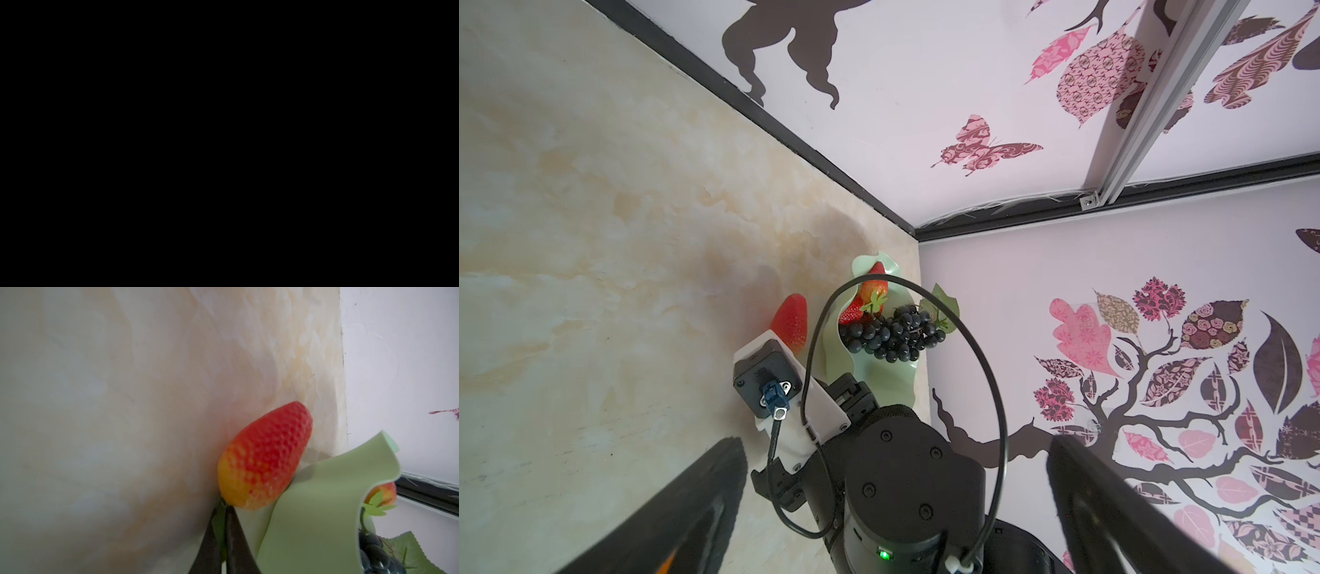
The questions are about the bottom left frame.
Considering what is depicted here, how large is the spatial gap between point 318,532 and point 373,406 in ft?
1.139

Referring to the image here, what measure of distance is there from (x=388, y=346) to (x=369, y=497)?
226 mm

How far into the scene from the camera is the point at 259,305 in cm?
9.2

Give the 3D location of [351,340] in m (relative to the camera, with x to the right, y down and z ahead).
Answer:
(0.193, -0.118, 0.243)

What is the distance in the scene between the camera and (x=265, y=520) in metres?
0.136

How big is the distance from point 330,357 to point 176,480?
0.675ft

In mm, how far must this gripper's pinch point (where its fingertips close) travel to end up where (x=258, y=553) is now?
64

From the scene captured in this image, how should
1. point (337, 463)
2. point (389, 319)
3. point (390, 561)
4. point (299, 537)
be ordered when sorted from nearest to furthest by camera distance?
point (299, 537) < point (337, 463) < point (390, 561) < point (389, 319)

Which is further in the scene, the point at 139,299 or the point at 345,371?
the point at 345,371

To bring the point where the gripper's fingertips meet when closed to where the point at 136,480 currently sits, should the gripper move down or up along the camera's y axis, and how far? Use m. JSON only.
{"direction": "up", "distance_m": 0.030}

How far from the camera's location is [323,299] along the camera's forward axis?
0.148m

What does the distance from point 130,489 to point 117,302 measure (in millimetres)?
59

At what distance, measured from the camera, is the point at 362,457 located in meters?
0.111

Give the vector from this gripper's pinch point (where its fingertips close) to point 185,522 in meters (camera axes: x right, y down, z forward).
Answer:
(-0.018, -0.003, -0.013)

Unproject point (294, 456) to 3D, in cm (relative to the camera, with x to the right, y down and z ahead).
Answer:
(3.8, 1.7, 8.5)

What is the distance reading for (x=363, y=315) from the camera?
21.5 cm

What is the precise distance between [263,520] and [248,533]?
18mm

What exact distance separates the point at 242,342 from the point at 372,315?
24.2 centimetres

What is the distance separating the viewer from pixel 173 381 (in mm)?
65

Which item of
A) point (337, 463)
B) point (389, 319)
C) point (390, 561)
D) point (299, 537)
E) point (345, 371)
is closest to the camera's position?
point (299, 537)

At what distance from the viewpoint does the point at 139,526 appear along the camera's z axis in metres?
0.066

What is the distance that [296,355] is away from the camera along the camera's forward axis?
13.0 cm

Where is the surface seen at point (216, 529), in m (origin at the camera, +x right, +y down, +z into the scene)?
(-0.003, 0.048, 0.077)

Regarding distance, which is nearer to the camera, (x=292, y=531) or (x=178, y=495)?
(x=178, y=495)

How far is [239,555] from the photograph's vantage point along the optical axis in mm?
61

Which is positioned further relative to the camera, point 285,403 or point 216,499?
point 285,403

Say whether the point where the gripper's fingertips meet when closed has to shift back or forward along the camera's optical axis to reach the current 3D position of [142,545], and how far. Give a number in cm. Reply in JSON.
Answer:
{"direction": "back", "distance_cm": 2.6}
